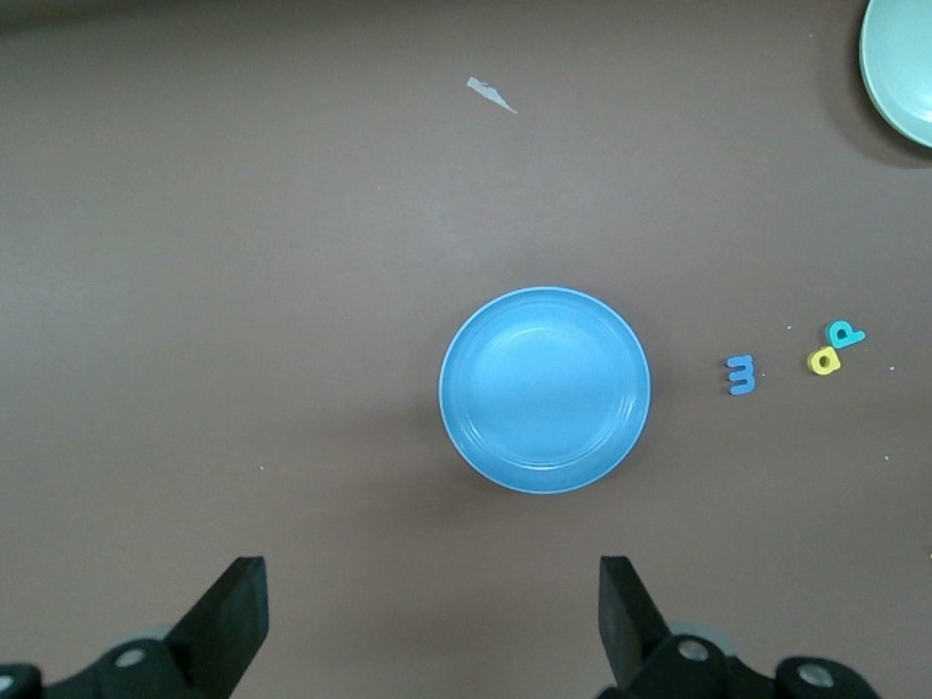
In gripper coordinates, the offset from the fingertips to the blue plate at pixel <545, 374> is 8.2 cm to the right, 1.0 cm up and 38.2 cm forward.
